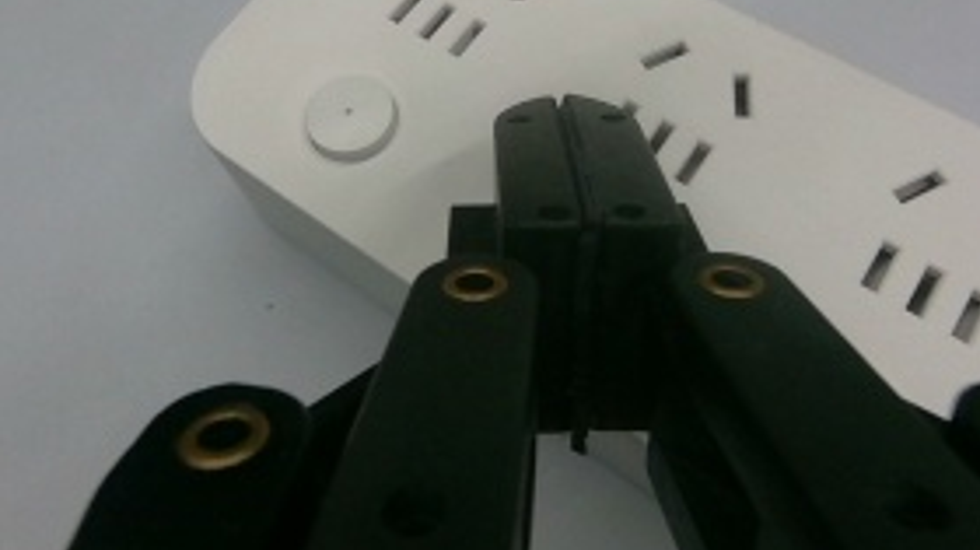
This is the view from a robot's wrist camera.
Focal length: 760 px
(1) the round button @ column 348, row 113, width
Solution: Maybe 1.4 cm.
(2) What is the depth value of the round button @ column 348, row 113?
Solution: 11.9 cm from the camera.
